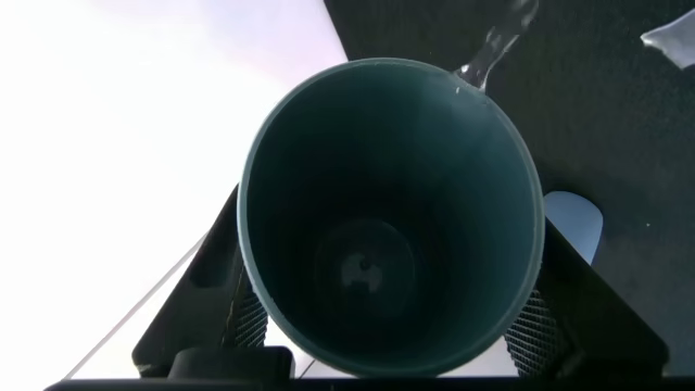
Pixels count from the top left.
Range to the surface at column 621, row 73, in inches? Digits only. 8.0
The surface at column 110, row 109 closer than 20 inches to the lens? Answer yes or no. Yes
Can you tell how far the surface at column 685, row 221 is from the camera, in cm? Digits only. 25.3
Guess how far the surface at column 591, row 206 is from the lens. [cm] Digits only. 30.7
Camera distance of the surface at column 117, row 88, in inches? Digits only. 13.1
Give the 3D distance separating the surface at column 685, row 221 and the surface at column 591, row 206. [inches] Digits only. 2.4
